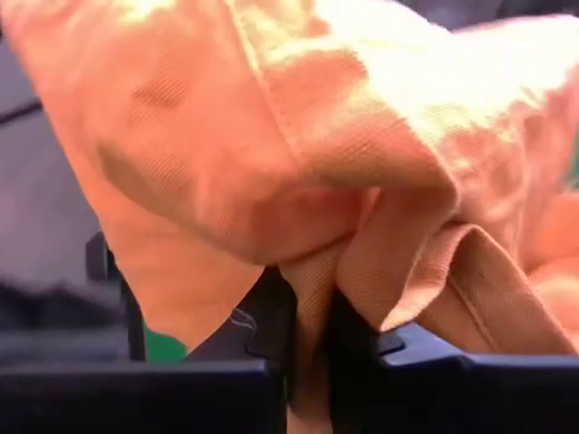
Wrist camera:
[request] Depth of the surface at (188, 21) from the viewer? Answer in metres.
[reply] 0.090
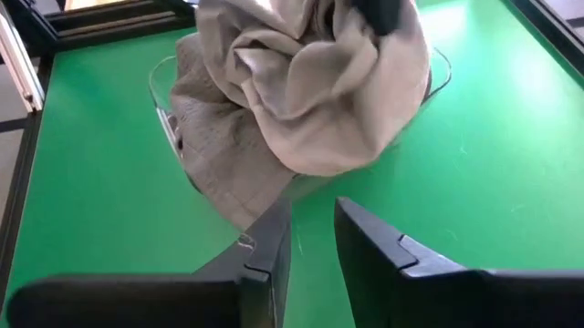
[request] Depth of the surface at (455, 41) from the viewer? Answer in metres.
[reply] 0.445
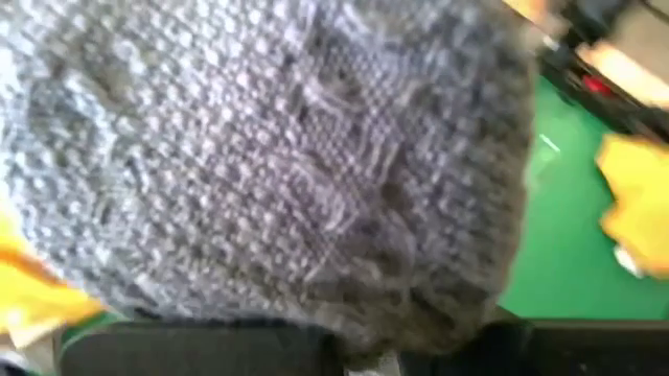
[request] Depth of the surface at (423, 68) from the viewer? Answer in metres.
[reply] 0.064
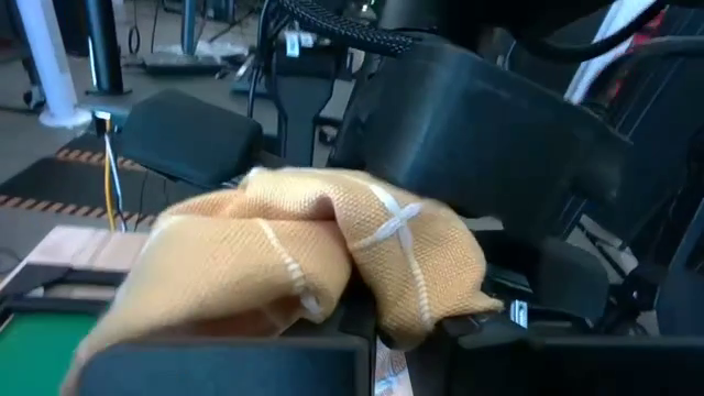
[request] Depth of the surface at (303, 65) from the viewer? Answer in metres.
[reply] 0.365
